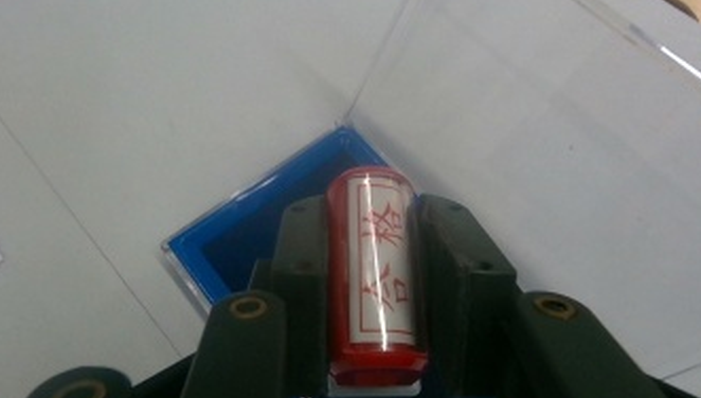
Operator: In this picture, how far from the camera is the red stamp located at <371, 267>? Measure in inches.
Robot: 3.4 inches
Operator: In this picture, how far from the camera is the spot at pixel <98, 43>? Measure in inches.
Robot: 8.4 inches
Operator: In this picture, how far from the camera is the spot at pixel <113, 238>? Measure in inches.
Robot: 6.8 inches
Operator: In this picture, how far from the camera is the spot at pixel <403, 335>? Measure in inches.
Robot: 3.2 inches
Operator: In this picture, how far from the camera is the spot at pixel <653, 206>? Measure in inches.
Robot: 7.9 inches
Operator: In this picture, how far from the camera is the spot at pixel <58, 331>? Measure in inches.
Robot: 6.1 inches
